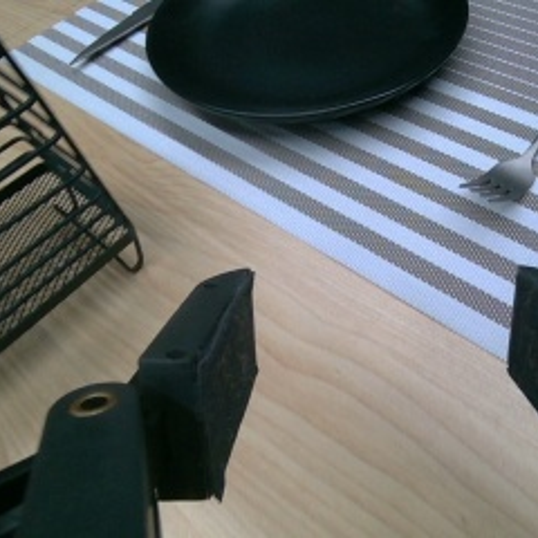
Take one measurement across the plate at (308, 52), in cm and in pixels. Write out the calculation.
Real span ≈ 18.4 cm
Edges: (149, 61), (444, 61)
Span in pixels = 444 - 149 = 295 px
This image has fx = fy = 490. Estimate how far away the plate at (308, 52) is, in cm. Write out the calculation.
Distance = focal length · real span / span in pixels = 490 · 18.4 / 295 = 30.6 cm
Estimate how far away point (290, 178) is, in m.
0.279
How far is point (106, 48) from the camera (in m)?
0.368
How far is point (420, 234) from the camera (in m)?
0.251
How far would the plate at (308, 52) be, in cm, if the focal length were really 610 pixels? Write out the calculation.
Distance = focal length · real span / span in pixels = 610 · 18.4 / 295 = 38.0 cm
